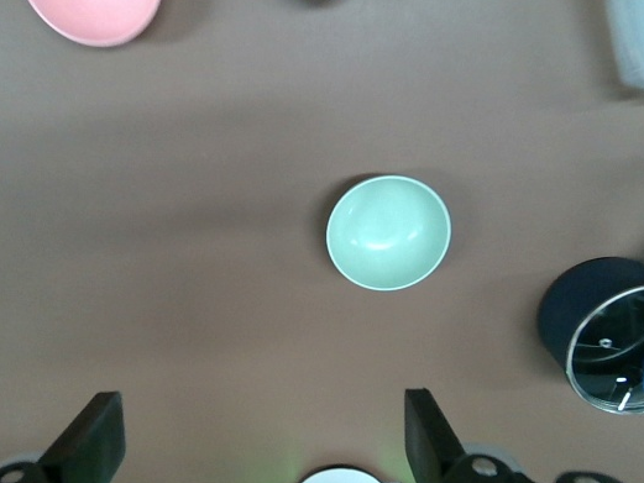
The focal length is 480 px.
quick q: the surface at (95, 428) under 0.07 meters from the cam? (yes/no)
No
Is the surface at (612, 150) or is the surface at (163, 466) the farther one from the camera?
The surface at (163, 466)
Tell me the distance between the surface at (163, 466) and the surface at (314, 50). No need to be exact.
0.63 meters
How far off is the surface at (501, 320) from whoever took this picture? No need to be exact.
0.63 meters
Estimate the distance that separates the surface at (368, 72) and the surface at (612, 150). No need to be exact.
0.29 meters
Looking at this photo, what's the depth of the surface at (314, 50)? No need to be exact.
0.50 meters
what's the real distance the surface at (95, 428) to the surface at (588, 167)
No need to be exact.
0.58 meters
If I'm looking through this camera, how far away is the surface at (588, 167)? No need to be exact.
0.55 meters
